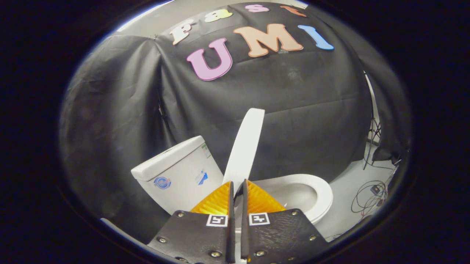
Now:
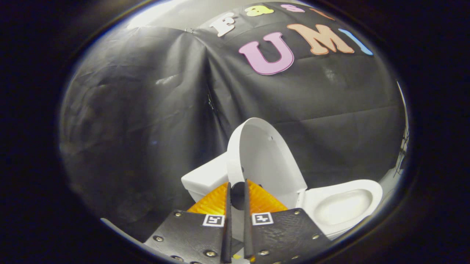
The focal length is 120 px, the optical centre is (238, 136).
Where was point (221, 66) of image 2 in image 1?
[172, 73]
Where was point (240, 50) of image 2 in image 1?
[188, 58]
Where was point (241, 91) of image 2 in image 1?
[185, 96]
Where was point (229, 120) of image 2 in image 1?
[174, 123]
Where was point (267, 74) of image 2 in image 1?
[208, 80]
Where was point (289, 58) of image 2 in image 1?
[228, 63]
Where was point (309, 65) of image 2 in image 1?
[247, 68]
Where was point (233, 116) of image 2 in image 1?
[178, 120]
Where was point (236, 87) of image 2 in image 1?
[181, 93]
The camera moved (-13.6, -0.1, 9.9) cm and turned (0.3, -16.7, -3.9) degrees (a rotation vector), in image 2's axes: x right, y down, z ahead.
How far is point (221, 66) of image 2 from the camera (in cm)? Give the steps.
Match in image 1: (172, 73)
Lens distortion: too large to triangulate
Depth ≈ 70.4 cm
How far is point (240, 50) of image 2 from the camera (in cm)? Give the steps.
Match in image 1: (188, 58)
Lens distortion: too large to triangulate
Depth ≈ 63.1 cm
